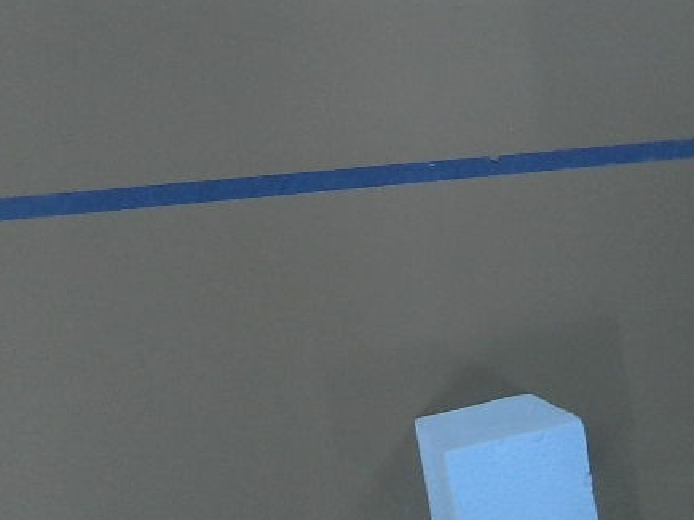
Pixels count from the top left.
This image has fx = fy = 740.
closer: the surface at column 560, row 445 or the surface at column 645, row 110: surface at column 560, row 445
distance the surface at column 345, row 2 to the surface at column 645, row 110 (inches): 6.3
the surface at column 321, row 294 depth (from camera) (inches): 13.6
the surface at column 161, row 468 ↔ the surface at column 690, row 415 distance (inches): 10.1
3D distance between the surface at column 686, row 311 and the surface at column 560, row 445 (inches): 5.0
measured depth of the surface at column 345, row 2 (inches): 13.6
